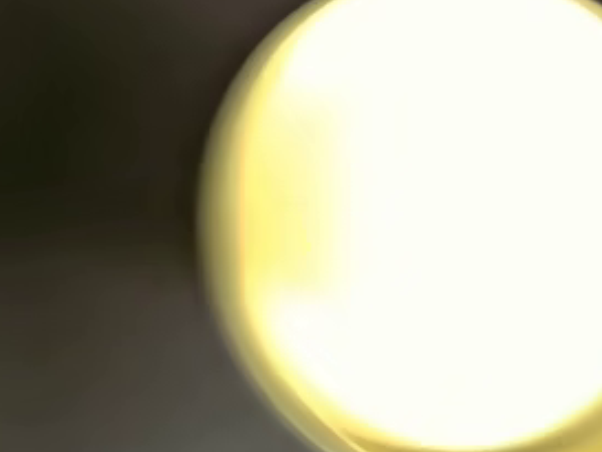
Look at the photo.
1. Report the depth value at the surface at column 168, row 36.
About 262 millimetres
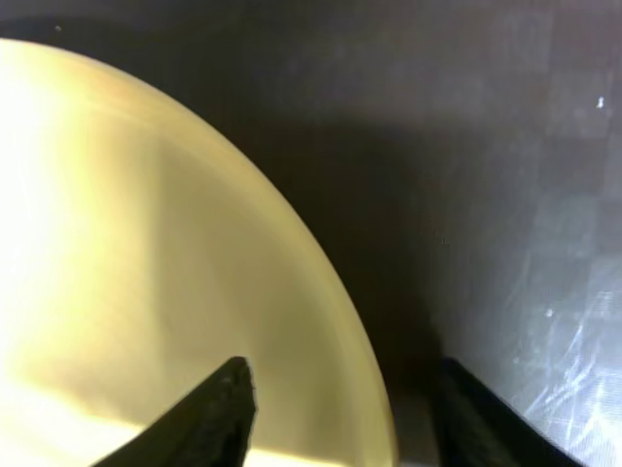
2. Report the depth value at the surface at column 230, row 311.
About 106 millimetres
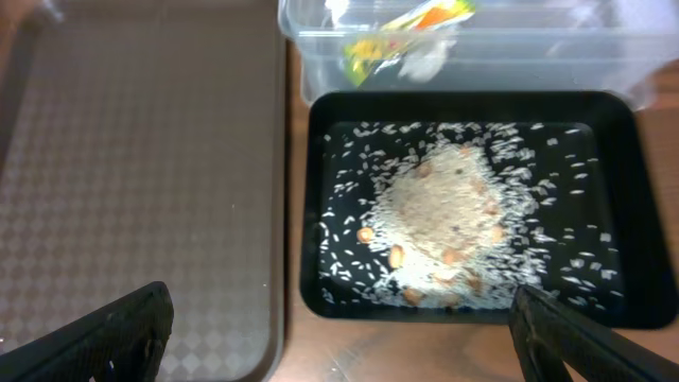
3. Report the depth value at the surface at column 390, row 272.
About 290 millimetres
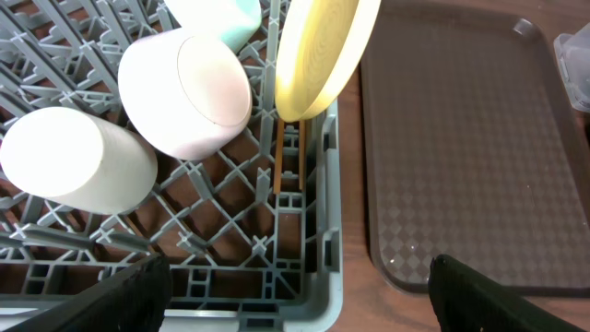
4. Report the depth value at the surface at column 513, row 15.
About 461 millimetres
